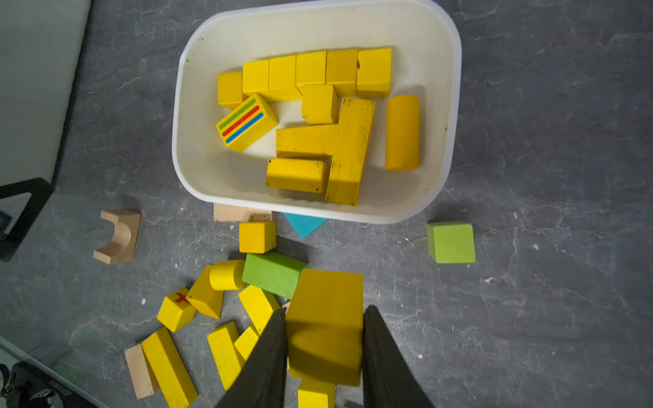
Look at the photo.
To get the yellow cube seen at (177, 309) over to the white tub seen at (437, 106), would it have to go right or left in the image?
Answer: right
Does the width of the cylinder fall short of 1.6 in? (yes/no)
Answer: yes
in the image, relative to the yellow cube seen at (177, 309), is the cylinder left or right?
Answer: right
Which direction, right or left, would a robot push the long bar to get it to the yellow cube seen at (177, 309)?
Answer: left
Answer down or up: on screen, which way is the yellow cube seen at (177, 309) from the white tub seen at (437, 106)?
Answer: down
